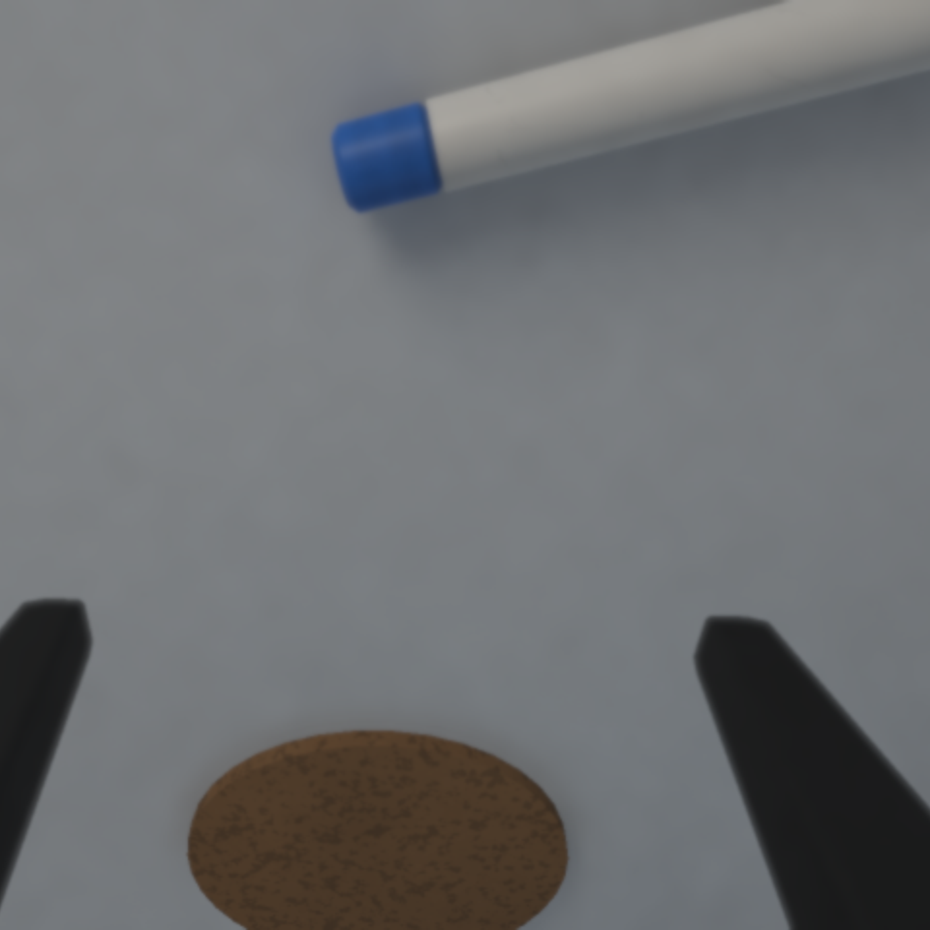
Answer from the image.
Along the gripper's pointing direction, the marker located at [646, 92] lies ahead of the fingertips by 0.04 metres.
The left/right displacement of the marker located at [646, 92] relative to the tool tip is 0.03 metres to the right.
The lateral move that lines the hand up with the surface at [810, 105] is 0.05 metres to the right.
